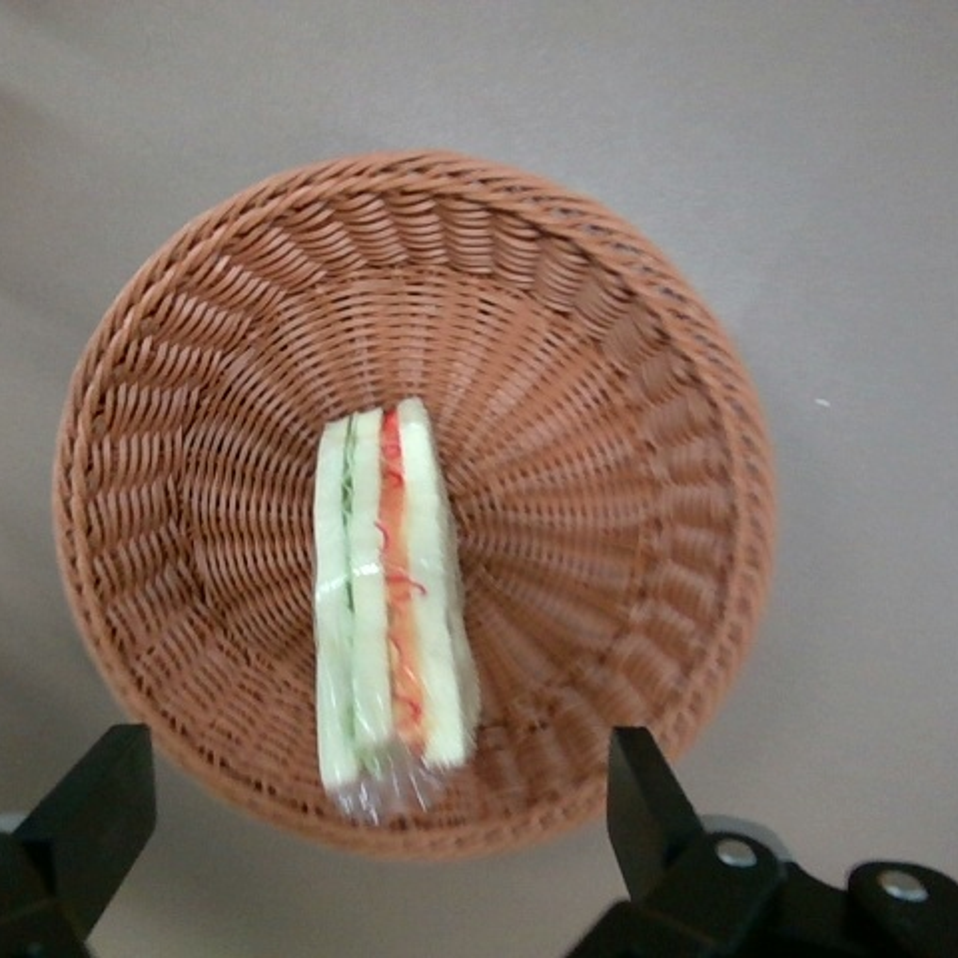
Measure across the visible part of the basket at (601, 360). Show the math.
True size ≈ 28.7 cm
Edges: (134, 712), (694, 295)
Size in pixels = √((694 - 134)² + (712 - 295)²) = 698 px
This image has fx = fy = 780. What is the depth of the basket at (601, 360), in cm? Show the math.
Distance from the camera = focal length · true size / size in pixels = 780 · 28.7 / 698 = 32.1 cm
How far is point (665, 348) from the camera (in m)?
0.305
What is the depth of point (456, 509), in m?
0.353
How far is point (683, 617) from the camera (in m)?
0.331
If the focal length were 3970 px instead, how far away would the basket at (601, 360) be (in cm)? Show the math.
Distance from the camera = focal length · true size / size in pixels = 3970 · 28.7 / 698 = 163.2 cm
